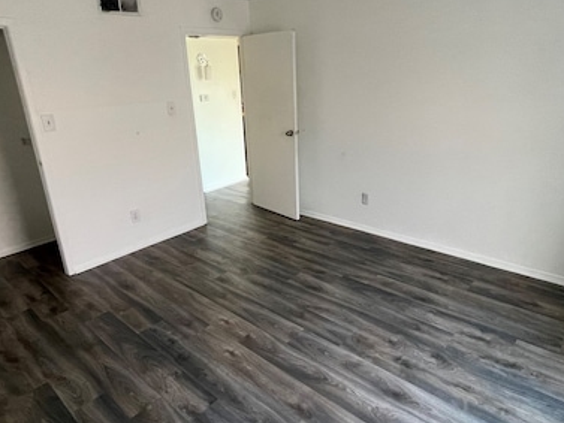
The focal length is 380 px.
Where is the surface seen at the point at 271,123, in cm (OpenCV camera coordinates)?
(-12, -100, 424)

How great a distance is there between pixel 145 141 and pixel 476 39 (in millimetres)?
2887

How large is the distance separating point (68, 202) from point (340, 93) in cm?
263

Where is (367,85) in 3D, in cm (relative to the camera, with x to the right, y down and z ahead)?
(78, -116, 346)

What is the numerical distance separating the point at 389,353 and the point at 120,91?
2954 millimetres

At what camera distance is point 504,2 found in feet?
8.47

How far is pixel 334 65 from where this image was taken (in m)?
3.62

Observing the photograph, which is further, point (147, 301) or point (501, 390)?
point (147, 301)

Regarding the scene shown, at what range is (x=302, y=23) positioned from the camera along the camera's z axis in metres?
3.72

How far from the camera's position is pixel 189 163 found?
13.0 ft

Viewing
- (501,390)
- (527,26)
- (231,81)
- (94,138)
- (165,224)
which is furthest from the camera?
(231,81)

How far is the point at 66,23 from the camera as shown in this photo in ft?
9.41

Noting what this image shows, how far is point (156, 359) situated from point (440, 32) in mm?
3076

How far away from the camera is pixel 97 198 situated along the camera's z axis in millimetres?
3319

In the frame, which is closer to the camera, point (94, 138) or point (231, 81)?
point (94, 138)

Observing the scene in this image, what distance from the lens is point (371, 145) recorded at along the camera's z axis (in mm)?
3604

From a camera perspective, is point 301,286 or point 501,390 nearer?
point 501,390

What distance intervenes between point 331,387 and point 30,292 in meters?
2.49

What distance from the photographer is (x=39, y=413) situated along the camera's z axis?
6.34 ft

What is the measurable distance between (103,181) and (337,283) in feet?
7.19

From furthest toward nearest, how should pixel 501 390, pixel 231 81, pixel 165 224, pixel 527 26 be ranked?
pixel 231 81 → pixel 165 224 → pixel 527 26 → pixel 501 390

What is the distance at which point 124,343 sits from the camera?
7.92 ft

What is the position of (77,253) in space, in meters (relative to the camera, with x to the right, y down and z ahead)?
(-1.76, 0.35, 3.26)
